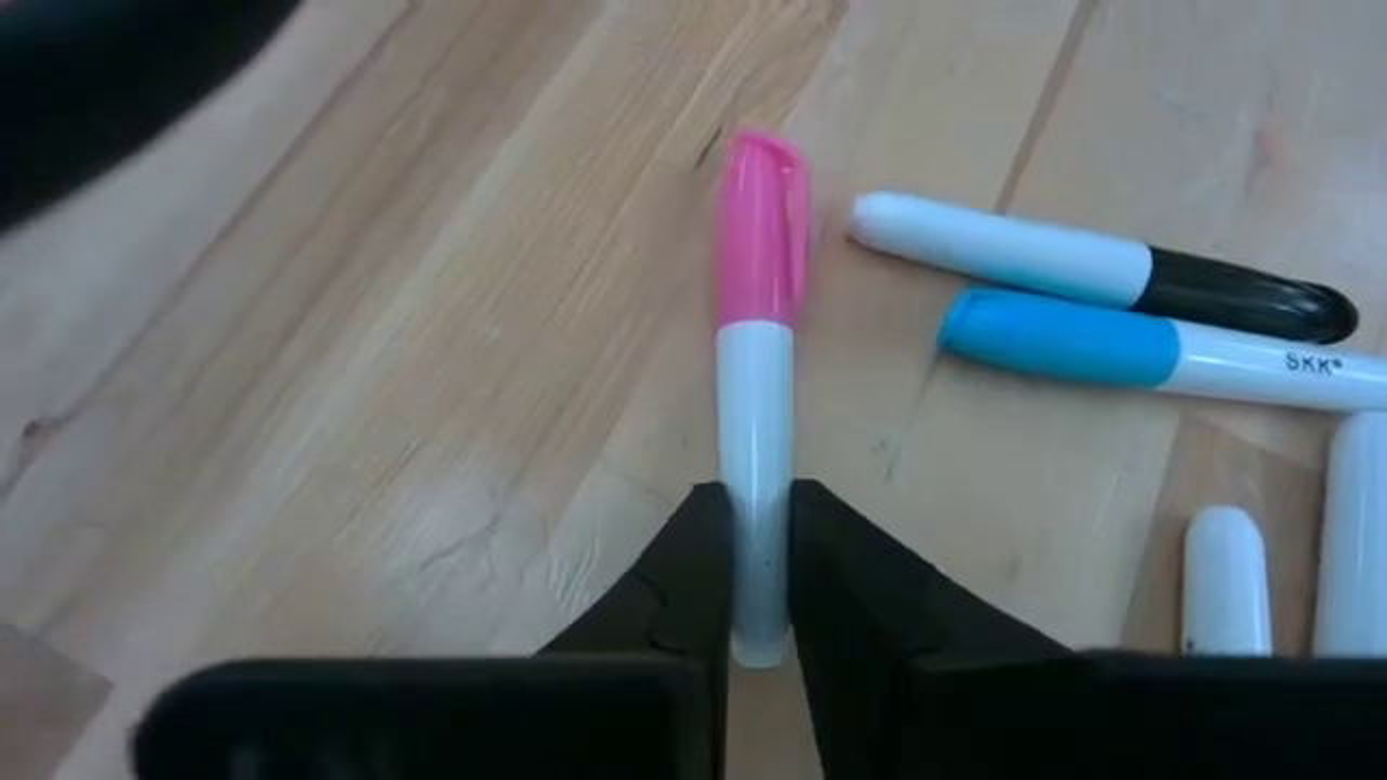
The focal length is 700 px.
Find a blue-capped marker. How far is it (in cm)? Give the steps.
Location: (1032, 334)
Edge pixels: (1159, 388), (1171, 319)
Apparent size = √((1171 - 1159)² + (388 - 319)²) = 70 px
Physical size ≈ 1.1 cm
Depth = focal length · physical size / apparent size = 700 · 1.1 / 70 = 11.0 cm
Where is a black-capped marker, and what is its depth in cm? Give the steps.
Location: (1086, 267)
Edge pixels: (1097, 305), (1111, 237)
Apparent size = √((1111 - 1097)² + (305 - 237)²) = 69 px
Physical size ≈ 1.2 cm
Depth = focal length · physical size / apparent size = 700 · 1.2 / 69 = 12.2 cm
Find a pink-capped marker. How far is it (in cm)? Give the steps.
Location: (763, 230)
Edge pixels: (741, 663), (769, 138)
Apparent size = √((769 - 741)² + (663 - 138)²) = 526 px
Physical size ≈ 8.7 cm
Depth = focal length · physical size / apparent size = 700 · 8.7 / 526 = 11.6 cm
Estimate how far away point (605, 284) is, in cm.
12.0
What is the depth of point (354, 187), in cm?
12.2
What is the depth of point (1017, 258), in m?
0.12
